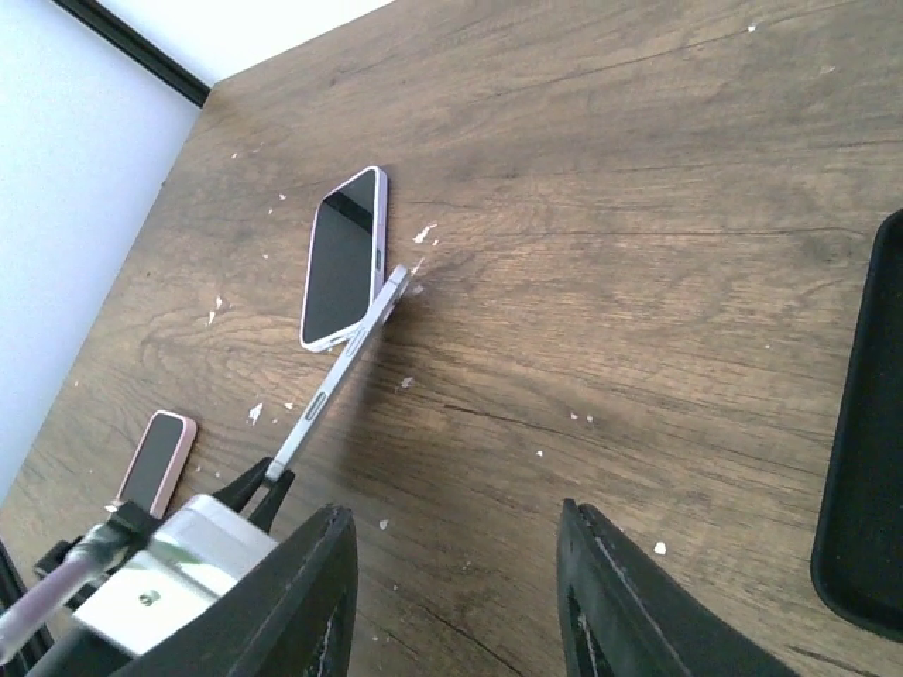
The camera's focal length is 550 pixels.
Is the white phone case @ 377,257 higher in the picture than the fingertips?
yes
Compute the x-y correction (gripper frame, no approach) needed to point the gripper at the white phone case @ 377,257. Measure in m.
0.058 m left / 0.044 m down
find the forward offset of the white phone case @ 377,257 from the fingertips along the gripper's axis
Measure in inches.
12.4 in
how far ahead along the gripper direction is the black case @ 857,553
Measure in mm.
63 mm
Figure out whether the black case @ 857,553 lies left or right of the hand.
right
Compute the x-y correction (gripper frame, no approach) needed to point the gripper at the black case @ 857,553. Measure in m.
0.132 m right / 0.069 m down
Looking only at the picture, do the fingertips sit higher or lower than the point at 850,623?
higher
